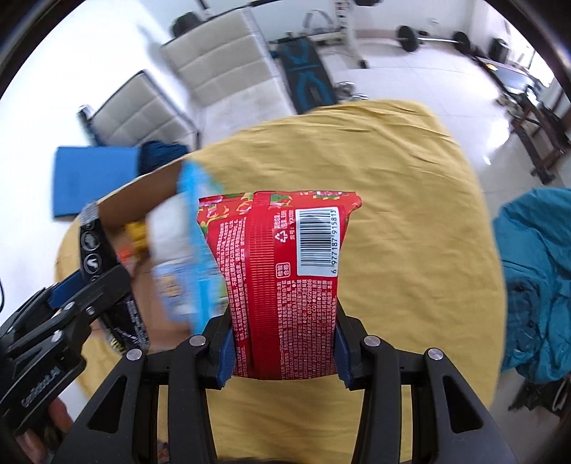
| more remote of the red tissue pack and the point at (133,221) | the point at (133,221) |
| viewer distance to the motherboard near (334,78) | motherboard not found |
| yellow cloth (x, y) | (393,214) |
